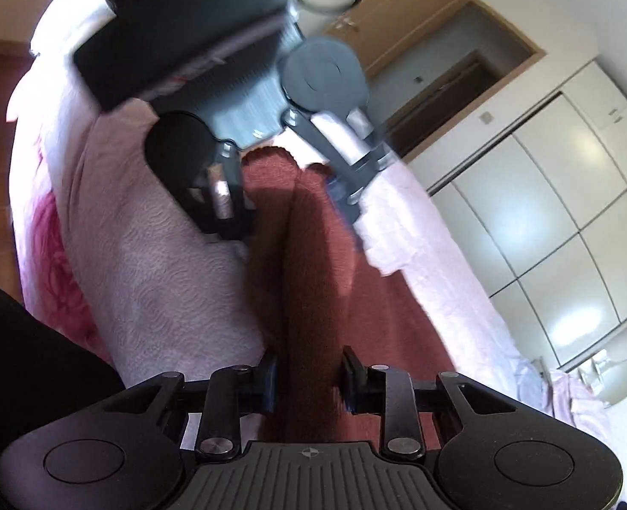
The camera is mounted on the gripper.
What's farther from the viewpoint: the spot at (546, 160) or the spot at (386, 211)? The spot at (546, 160).
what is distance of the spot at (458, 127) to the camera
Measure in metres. That's 2.15m.
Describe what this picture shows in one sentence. A black gripper in the foreground holds a reddish-brown cloth over a bed with pale pink bedding, while another dark gripper also reaches toward the cloth and white cabinets line the wall behind.
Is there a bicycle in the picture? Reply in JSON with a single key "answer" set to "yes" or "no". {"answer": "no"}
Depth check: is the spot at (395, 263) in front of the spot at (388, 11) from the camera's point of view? Yes.
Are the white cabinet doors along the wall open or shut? The white cabinet doors are shut.
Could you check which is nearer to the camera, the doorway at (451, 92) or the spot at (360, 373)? The spot at (360, 373) is in front.
